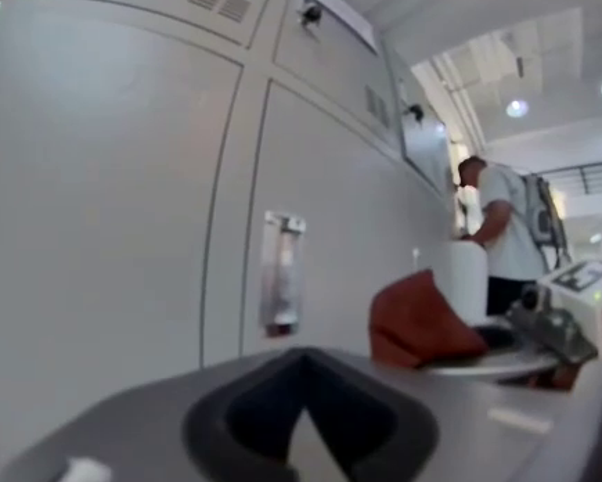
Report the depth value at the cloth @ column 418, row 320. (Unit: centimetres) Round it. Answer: About 11 centimetres.
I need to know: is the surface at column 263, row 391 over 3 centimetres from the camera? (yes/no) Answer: Yes.
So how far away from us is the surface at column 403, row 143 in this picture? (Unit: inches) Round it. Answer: About 15 inches.
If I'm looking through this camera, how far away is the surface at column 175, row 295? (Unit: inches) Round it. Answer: About 5 inches.
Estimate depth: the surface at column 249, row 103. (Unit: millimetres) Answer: About 173 millimetres.
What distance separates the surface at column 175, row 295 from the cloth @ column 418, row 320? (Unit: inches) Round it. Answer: About 6 inches.
